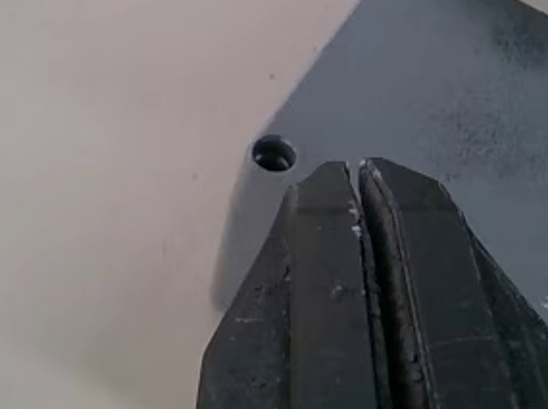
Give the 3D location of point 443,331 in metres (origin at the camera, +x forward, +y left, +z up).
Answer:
(0.063, -0.014, -0.010)

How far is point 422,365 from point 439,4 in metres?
0.109

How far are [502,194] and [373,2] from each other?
0.157ft

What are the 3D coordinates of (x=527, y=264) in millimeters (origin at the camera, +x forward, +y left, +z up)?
(126, -42, -10)

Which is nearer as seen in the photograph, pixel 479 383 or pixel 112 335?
pixel 479 383

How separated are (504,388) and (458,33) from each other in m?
0.104

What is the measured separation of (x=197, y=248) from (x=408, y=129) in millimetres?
57

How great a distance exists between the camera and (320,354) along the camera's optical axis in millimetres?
62

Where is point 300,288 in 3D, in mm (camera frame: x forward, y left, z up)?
(68, -2, -7)

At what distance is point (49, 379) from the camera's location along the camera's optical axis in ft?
0.485

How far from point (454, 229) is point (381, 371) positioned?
0.060 ft

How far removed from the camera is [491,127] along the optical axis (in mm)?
140

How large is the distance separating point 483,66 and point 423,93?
1.5 cm

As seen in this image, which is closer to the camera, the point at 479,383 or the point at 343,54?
the point at 479,383

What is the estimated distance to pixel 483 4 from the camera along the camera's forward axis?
6.02 inches

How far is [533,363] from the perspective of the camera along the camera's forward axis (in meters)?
0.064

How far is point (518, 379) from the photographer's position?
0.062 meters

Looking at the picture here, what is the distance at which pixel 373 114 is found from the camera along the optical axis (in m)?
0.137

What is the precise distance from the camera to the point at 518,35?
151 millimetres

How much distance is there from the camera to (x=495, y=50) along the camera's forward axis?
5.86 inches
